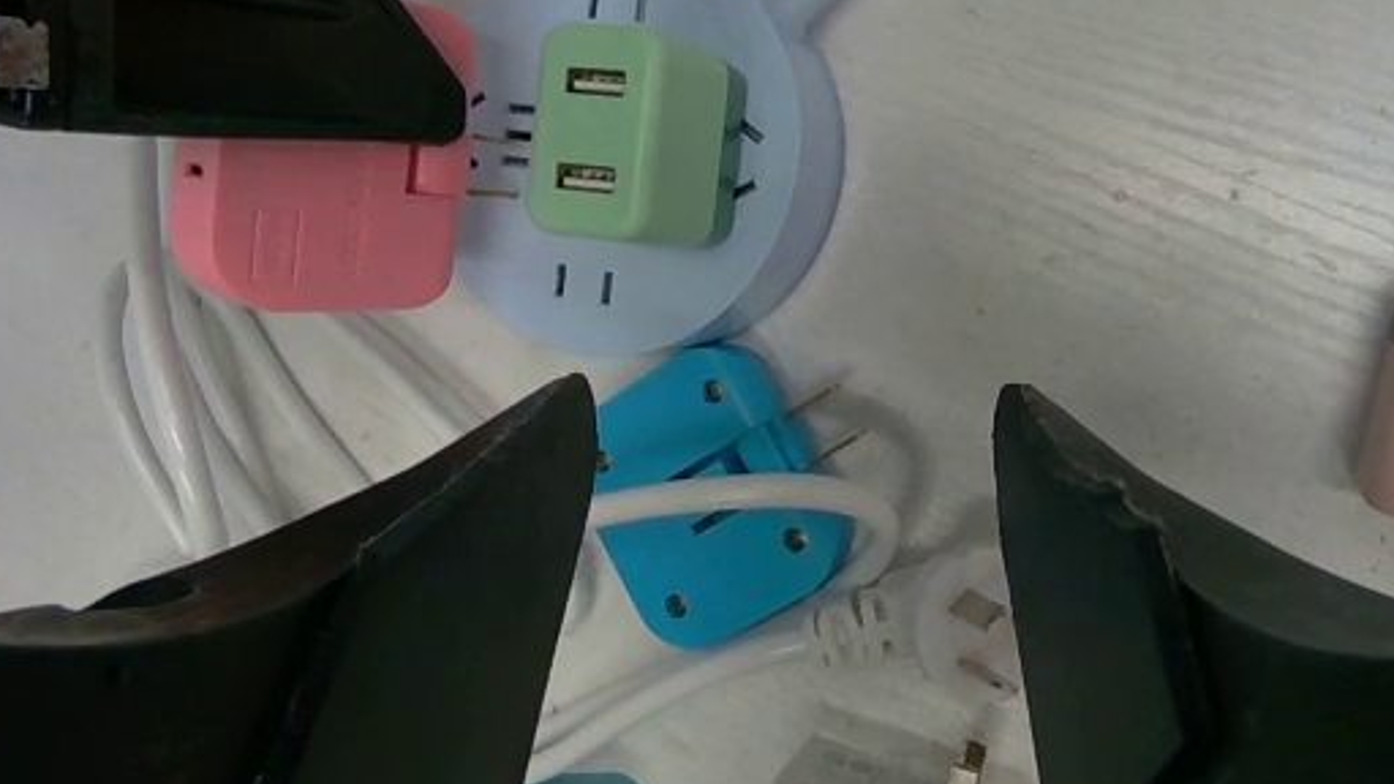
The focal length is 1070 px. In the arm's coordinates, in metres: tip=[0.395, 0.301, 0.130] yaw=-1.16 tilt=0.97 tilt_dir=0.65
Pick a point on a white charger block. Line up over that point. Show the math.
White charger block: at (584, 295)
Spot straight below the gripper: (962, 382)
Offset right in the picture ≈ -0.084 m
Offset up in the picture ≈ 0.019 m
Picture right, in the arm's axes = (cos(yaw), sin(yaw)) = (cos(-1.16), sin(-1.16)) = (0.399, -0.917)
Picture up, in the arm's axes = (-sin(yaw), cos(yaw)) = (0.917, 0.399)
Move = offset right * picture right + offset up * picture up = -0.084 * (0.399, -0.917) + 0.019 * (0.917, 0.399) = (-0.016, 0.085) m
New position = tip + move = (0.395, 0.301) + (-0.016, 0.085) = (0.379, 0.386) m
Length of the move = sqrt((-0.016)^2 + 0.085^2) = 0.086 m
Lined up to begin with (within 0.02 m)? 0.086 >= 0.02, so no
